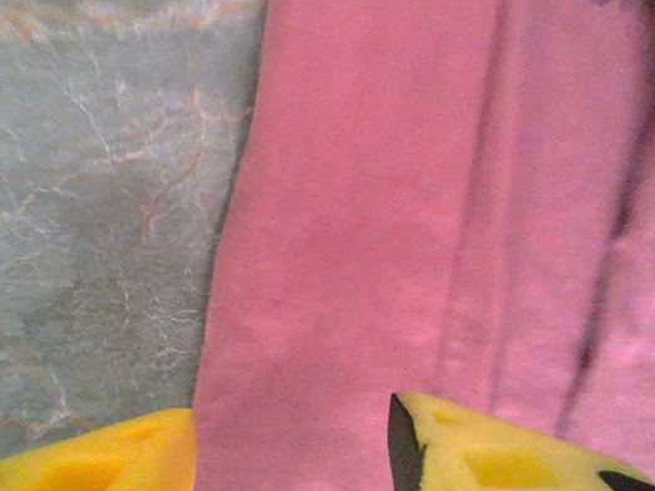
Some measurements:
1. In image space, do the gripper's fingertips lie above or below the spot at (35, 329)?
below
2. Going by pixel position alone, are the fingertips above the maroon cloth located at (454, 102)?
no
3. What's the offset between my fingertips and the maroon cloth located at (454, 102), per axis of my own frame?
53 mm right, then 42 mm up, then 94 mm forward
